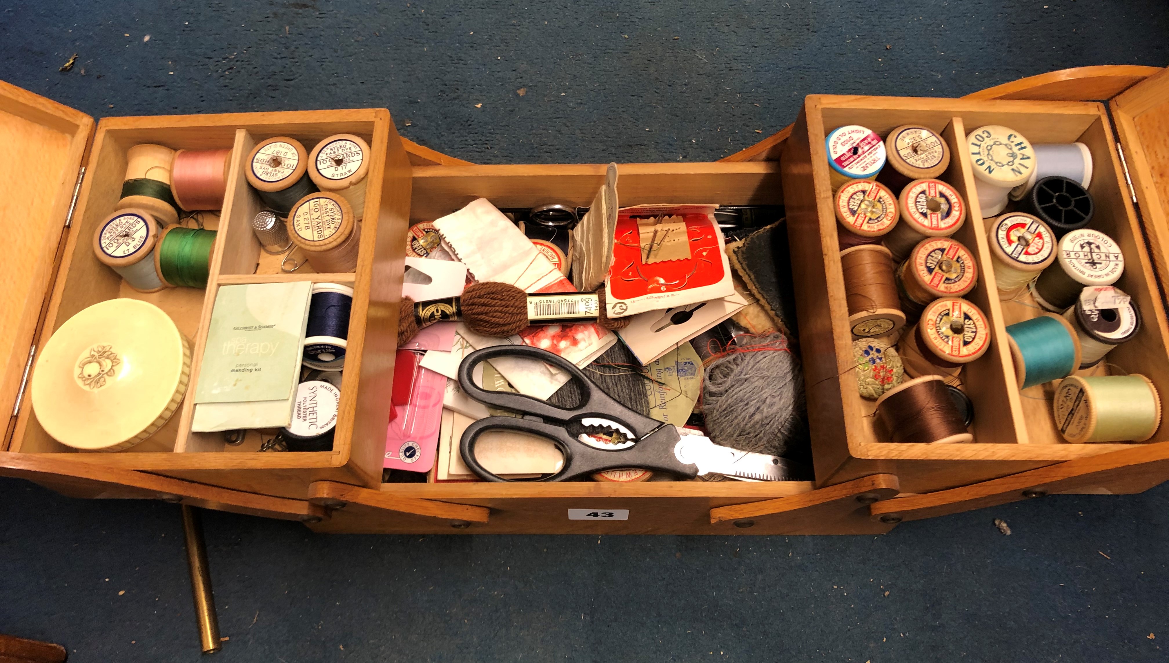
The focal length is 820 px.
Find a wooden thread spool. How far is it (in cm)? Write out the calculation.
Pixel: (1107, 408)
Edge pixels: (1052, 408), (1160, 408)
Size in pixels = 1160 - 1052 = 108 px
Physical size ≈ 5.5 cm
Depth = focal length · physical size / size in pixels = 820 · 5.5 / 108 = 41.8 cm
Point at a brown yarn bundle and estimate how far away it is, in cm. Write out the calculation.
Pixel: (482, 311)
Edge pixels: (397, 313), (627, 318)
Size in pixels = √((627 - 397)² + (318 - 313)²) = 230 px
Physical size ≈ 13.1 cm
Depth = focal length · physical size / size in pixels = 820 · 13.1 / 230 = 46.7 cm
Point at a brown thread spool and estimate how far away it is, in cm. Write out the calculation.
Pixel: (922, 413)
Edge pixels: (877, 399), (973, 435)
Size in pixels = √((973 - 877)² + (435 - 399)²) = 103 px
Physical size ≈ 5.3 cm
Depth = focal length · physical size / size in pixels = 820 · 5.3 / 103 = 42.2 cm
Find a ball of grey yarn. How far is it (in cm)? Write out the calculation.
Pixel: (754, 395)
Edge pixels: (744, 450), (767, 335)
Size in pixels = √((767 - 744)² + (450 - 335)²) = 117 px
Physical size ≈ 6.9 cm
Depth = focal length · physical size / size in pixels = 820 · 6.9 / 117 = 48.4 cm
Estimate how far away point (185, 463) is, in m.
0.390
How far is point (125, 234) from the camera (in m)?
0.448
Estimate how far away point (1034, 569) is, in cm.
56.9
